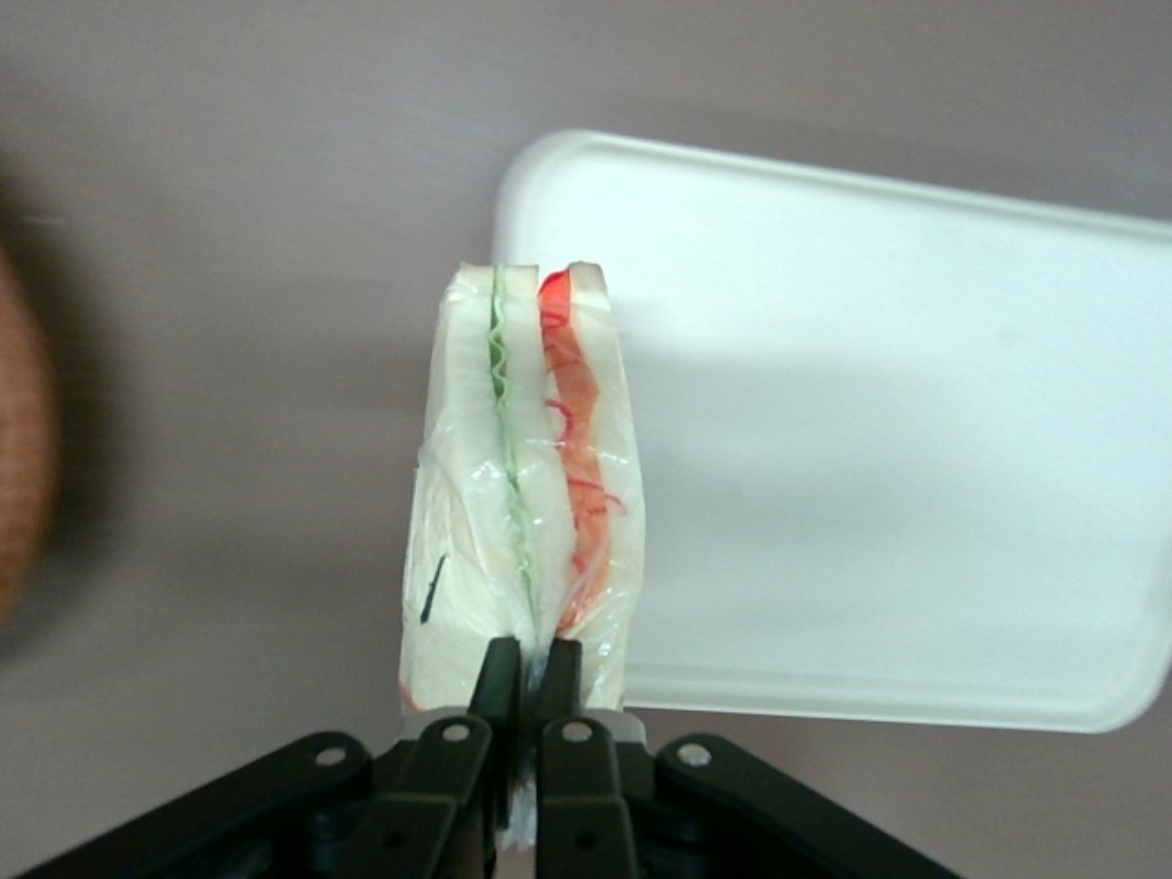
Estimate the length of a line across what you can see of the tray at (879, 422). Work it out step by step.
Physical size ~ 27.6 cm
Opposite edges: (816, 717), (848, 174)
Apparent size = sqrt((848 - 816)**2 + (717 - 174)**2) = 544 px
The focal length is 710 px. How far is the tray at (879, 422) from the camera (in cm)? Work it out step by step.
Distance = focal length * physical size / apparent size = 710 * 27.6 / 544 = 36.0 cm
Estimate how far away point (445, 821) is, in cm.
9.0
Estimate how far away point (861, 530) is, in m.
0.356
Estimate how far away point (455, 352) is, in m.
0.199
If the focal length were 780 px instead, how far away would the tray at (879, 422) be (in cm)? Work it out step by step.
Distance = focal length * physical size / apparent size = 780 * 27.6 / 544 = 39.6 cm
